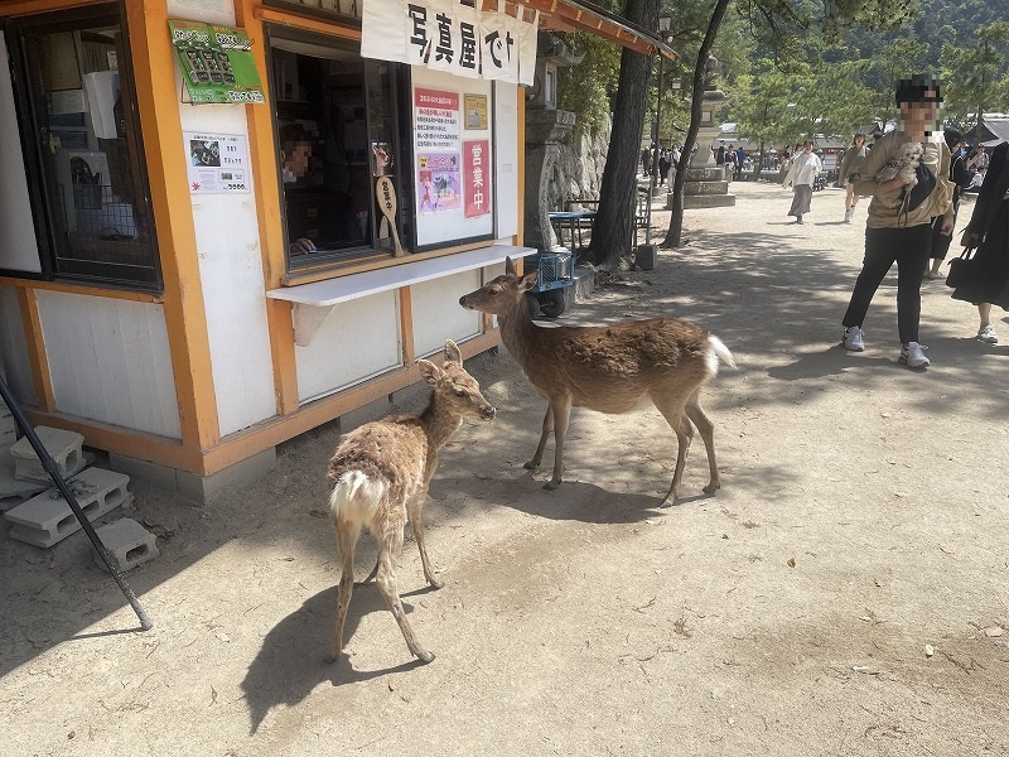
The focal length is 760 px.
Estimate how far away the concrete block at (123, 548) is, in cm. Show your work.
Opposite edges: (117, 519), (141, 565)
Physical size ≈ 26.2 cm
Apparent size = √((141 - 117)² + (565 - 519)²) = 52 px
Distance = focal length · physical size / apparent size = 760 · 26.2 / 52 = 382.9 cm
